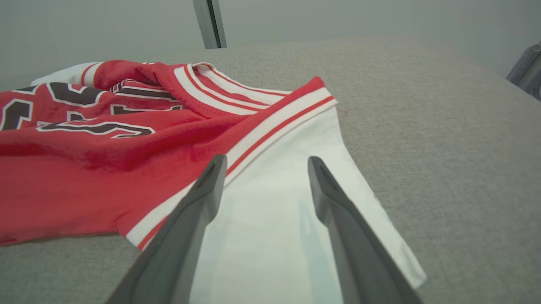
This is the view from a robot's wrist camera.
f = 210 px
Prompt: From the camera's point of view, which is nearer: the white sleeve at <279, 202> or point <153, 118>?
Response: white sleeve at <279, 202>

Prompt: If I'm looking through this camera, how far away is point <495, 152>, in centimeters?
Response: 15

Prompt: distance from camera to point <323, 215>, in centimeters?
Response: 8

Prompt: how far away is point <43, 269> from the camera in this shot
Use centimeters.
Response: 11

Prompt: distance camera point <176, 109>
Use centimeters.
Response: 18

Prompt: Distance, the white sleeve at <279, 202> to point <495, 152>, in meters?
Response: 0.17

